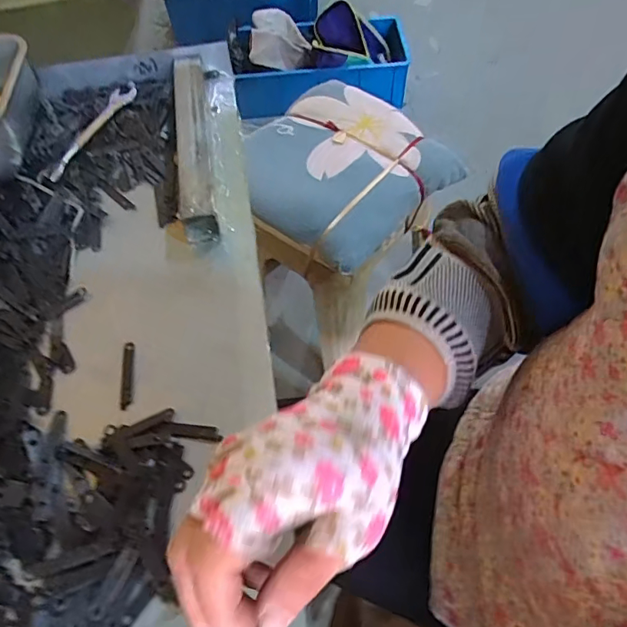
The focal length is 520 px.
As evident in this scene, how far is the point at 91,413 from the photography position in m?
0.356

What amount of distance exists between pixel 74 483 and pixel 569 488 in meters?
0.285

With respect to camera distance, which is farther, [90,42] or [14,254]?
[90,42]

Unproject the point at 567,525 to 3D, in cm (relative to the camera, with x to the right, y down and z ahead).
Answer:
(11.5, 9.6, 23.2)

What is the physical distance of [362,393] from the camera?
25.4 centimetres

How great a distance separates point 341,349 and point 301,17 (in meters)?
1.463

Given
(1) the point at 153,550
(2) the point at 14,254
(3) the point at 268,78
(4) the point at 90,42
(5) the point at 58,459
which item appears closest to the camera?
(1) the point at 153,550

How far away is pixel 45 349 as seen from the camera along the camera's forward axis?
0.387 meters

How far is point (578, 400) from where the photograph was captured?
0.750 ft

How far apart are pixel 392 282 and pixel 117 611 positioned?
24.6 centimetres

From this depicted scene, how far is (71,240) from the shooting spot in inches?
17.57

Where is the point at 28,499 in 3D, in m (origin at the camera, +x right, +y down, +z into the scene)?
(-0.175, 0.114, 0.317)

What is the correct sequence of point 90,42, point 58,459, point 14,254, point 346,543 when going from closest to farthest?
point 346,543 < point 58,459 < point 14,254 < point 90,42

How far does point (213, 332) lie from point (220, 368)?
32 millimetres

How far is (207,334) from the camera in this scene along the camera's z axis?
386 millimetres

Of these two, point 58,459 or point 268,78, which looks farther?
point 268,78

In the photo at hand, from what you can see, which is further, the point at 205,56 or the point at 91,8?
the point at 91,8

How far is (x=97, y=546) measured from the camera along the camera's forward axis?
0.991 feet

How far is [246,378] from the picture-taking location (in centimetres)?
36.4

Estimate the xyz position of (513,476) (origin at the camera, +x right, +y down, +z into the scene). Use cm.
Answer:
(10.7, 8.7, 27.5)

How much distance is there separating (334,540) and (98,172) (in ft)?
1.381

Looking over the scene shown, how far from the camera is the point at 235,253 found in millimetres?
438

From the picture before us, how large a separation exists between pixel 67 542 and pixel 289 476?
183 millimetres
